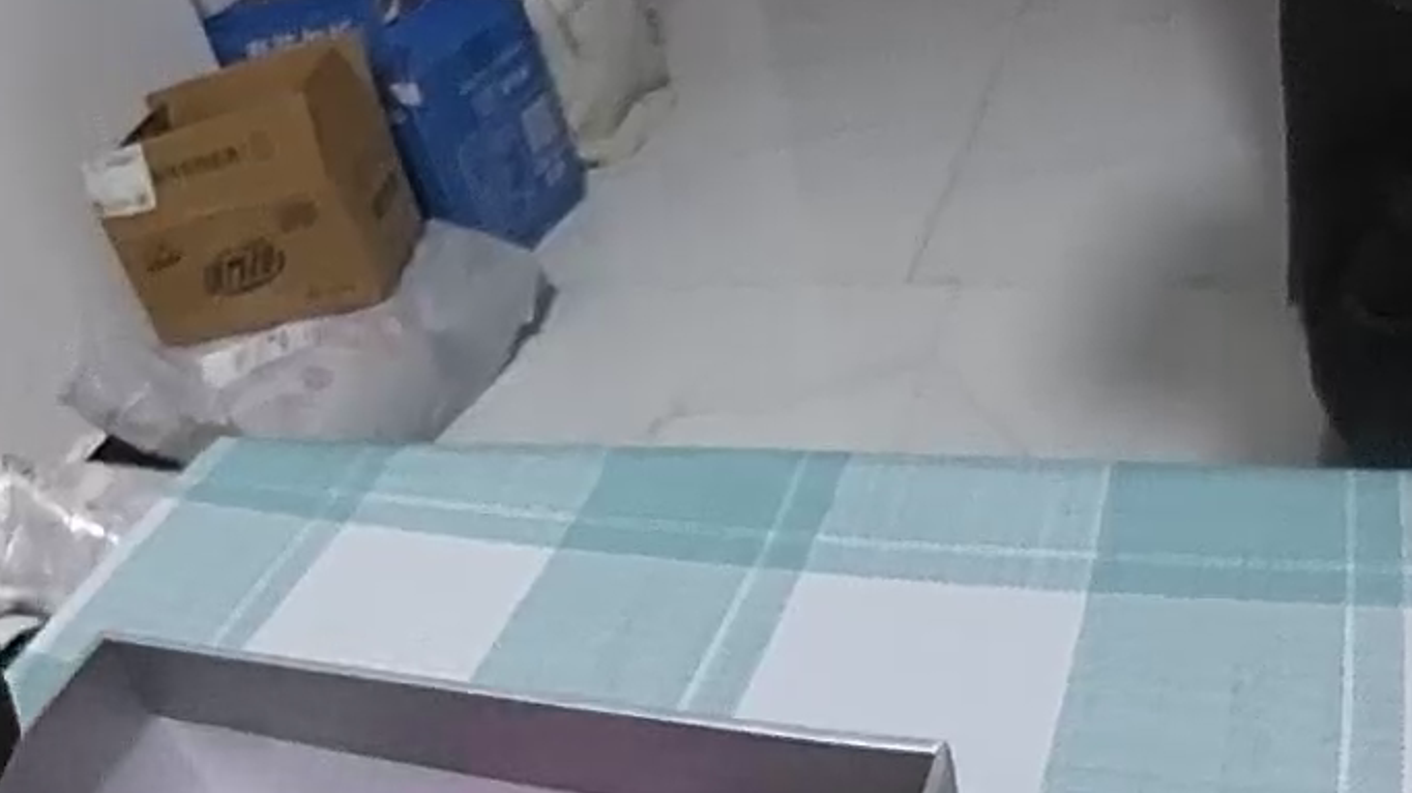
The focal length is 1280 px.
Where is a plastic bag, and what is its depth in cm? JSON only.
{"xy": [388, 373], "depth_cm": 115.5}
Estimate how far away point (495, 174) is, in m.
1.40
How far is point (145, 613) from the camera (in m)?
0.37
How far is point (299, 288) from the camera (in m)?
1.18
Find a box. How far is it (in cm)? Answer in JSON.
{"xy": [251, 203], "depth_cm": 113.9}
